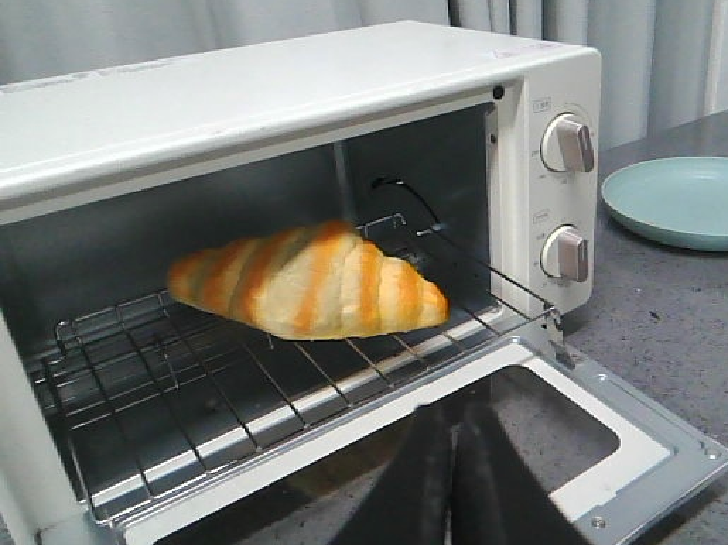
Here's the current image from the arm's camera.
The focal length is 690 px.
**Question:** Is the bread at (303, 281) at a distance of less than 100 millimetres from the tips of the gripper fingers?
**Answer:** No

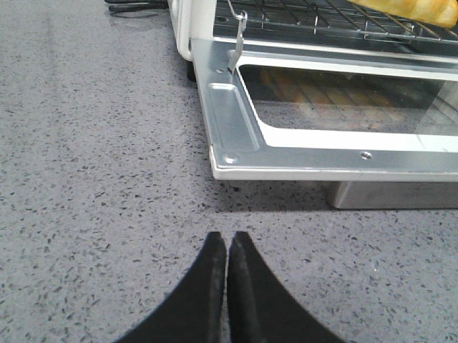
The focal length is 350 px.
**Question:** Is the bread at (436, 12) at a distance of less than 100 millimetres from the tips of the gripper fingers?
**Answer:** No

